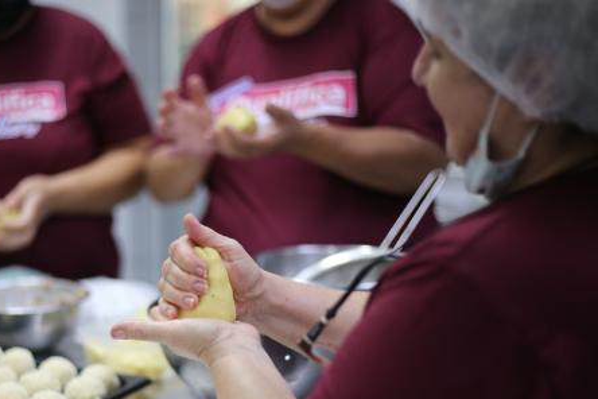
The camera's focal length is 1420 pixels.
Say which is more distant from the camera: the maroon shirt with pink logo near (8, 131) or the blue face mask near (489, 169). maroon shirt with pink logo
